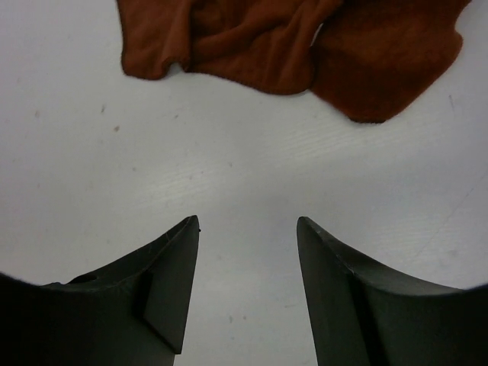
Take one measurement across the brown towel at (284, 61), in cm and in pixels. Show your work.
True size ≈ 30.1 cm
Opposite edges: (122, 61), (453, 61)
Size in pixels = 453 - 122 = 331 px
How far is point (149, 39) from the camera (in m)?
0.296
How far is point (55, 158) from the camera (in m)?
0.346
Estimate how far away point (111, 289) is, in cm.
6.1
